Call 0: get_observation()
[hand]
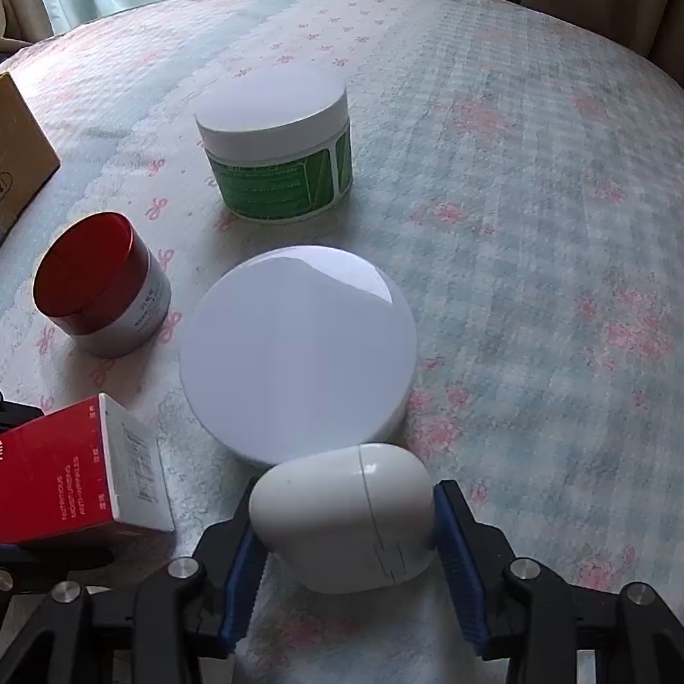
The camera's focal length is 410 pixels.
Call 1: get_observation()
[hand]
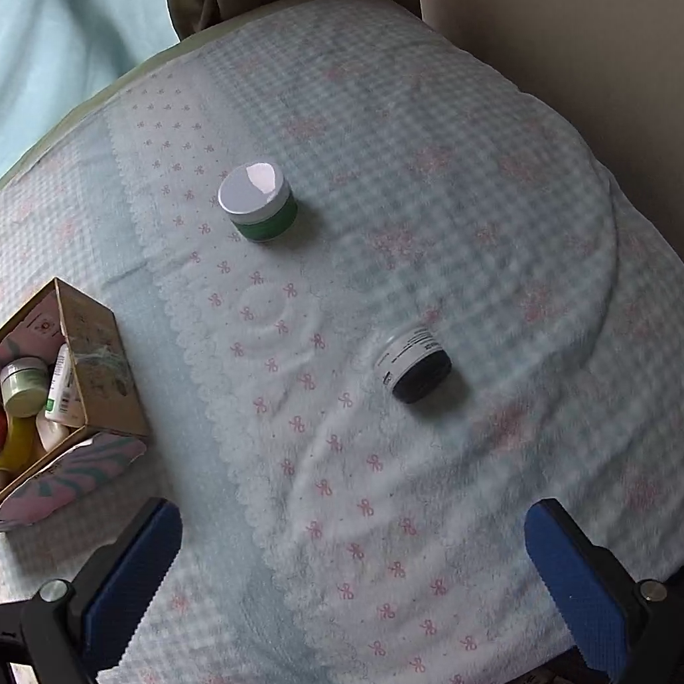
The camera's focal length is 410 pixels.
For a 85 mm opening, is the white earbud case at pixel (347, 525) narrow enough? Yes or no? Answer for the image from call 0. Yes
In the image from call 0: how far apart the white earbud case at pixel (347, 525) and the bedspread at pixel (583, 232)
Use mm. Looks like 175 mm.
